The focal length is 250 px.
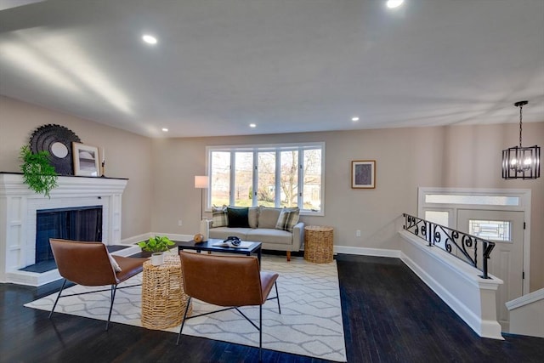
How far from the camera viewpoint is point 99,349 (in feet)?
6.54

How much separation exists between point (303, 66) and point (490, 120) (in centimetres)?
375

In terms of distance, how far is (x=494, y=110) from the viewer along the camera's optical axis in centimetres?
364

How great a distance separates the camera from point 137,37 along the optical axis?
2018 mm

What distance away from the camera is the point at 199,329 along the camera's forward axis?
2275mm

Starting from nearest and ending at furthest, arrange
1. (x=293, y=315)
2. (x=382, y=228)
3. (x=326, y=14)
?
(x=326, y=14) → (x=293, y=315) → (x=382, y=228)

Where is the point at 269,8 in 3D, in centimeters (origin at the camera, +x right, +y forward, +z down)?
(-1, 167, -114)

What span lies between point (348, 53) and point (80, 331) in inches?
134

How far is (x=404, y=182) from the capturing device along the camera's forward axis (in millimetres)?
4805

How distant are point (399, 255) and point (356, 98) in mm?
3164

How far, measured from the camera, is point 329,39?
2006 millimetres

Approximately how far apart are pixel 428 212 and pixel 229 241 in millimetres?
3695

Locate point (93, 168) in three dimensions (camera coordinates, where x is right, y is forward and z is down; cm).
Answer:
(-323, 456, -23)

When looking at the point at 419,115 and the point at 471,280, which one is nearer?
the point at 471,280

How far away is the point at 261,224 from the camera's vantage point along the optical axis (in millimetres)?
5062

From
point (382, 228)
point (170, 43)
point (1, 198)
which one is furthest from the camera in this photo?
point (382, 228)

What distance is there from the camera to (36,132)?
3732 millimetres

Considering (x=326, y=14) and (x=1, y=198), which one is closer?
(x=326, y=14)

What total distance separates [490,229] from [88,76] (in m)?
6.36

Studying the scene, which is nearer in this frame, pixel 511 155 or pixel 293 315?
pixel 293 315

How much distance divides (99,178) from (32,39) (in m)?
2.89

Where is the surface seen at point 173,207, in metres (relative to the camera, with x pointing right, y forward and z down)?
(-2.33, 5.98, 0.60)

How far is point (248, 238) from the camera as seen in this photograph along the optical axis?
4.50 metres
